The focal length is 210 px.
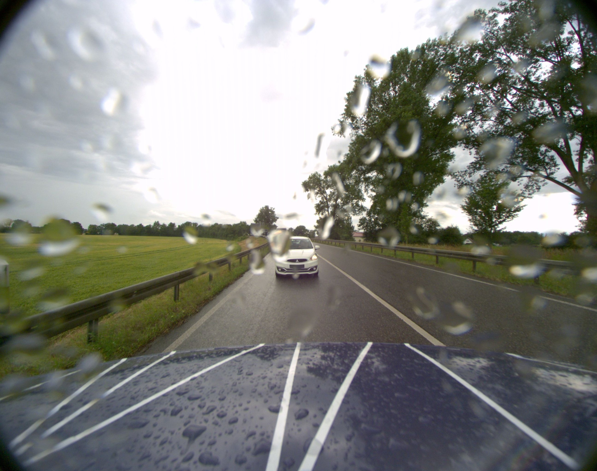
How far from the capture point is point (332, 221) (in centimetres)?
6204

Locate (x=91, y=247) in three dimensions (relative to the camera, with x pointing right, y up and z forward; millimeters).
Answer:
(-42812, -1940, 43120)

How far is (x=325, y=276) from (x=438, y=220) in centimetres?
5023

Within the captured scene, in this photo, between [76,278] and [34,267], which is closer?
[76,278]

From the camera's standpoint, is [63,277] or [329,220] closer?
[63,277]

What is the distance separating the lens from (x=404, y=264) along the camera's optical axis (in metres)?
10.7

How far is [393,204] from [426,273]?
29543 millimetres

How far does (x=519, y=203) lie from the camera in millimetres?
13942

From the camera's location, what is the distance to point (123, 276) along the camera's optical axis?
14.6 metres

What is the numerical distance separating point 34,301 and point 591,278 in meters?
18.2

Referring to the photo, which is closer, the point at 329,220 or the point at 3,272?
the point at 3,272

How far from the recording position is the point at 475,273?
302 inches

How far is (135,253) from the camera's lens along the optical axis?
3274cm

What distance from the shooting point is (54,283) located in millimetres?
11952

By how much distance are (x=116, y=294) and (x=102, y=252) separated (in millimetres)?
32177

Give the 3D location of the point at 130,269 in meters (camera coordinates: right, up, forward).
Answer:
(-14.52, -2.69, 17.99)

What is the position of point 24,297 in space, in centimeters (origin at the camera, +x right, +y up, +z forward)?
(-1264, -272, 962)

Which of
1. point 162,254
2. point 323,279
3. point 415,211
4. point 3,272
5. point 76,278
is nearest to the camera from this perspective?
point 323,279

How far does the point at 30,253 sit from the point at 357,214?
6625 centimetres

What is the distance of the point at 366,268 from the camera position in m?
9.86

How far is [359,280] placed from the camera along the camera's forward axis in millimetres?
7504

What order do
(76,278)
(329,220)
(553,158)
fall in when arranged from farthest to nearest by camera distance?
1. (329,220)
2. (553,158)
3. (76,278)

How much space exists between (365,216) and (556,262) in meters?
58.3
